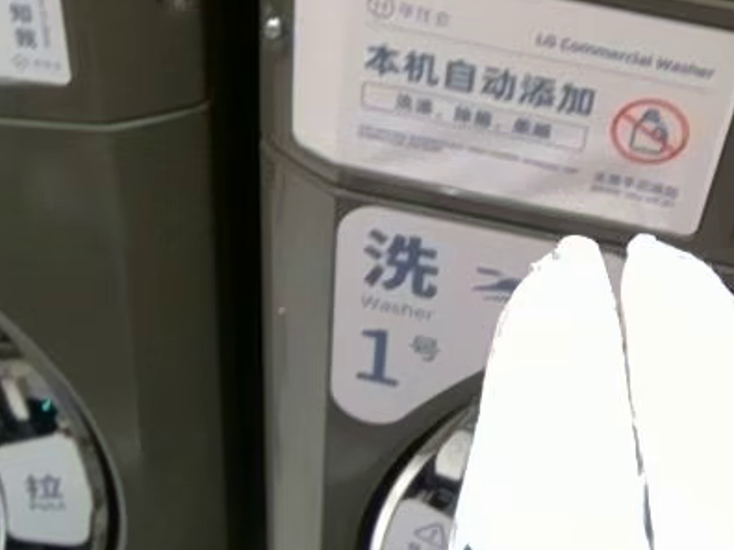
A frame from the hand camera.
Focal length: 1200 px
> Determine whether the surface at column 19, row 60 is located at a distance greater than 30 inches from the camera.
no
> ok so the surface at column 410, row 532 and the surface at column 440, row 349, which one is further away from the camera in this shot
the surface at column 410, row 532
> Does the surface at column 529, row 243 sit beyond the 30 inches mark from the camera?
no
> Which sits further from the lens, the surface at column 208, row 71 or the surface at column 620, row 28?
the surface at column 208, row 71
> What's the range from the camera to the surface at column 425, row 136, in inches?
21.2 inches
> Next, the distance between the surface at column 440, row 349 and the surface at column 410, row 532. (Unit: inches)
6.2 inches
